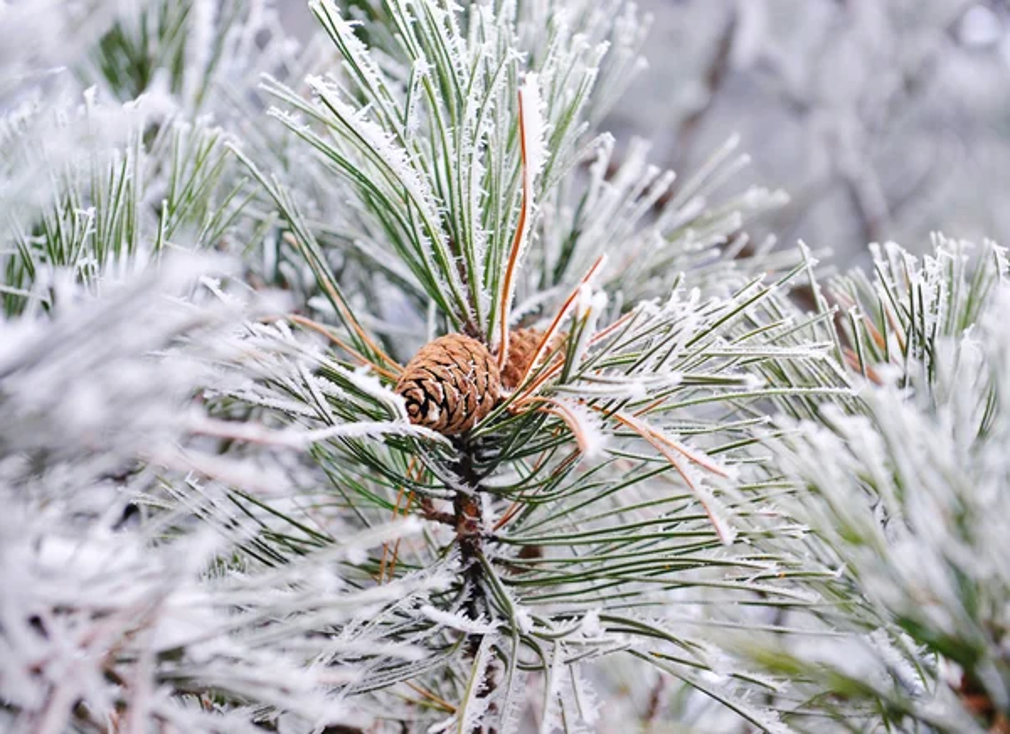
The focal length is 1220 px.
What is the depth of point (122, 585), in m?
0.413
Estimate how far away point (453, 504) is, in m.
0.584
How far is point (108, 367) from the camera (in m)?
0.382
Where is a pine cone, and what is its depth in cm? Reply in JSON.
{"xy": [450, 384], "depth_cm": 52.5}
